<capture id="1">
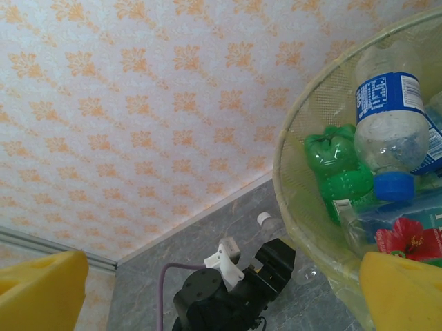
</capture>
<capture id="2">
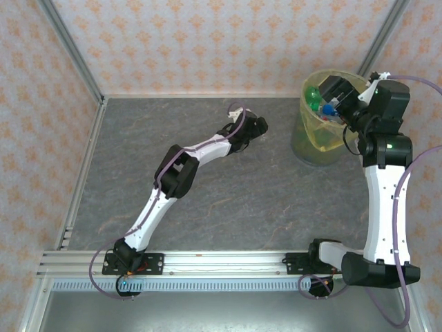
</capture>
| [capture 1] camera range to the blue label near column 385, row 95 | 9.6 in |
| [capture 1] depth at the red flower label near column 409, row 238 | 8.9 in |
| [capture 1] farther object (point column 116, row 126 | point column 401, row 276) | point column 116, row 126 |
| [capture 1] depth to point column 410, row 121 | 9.0 in |
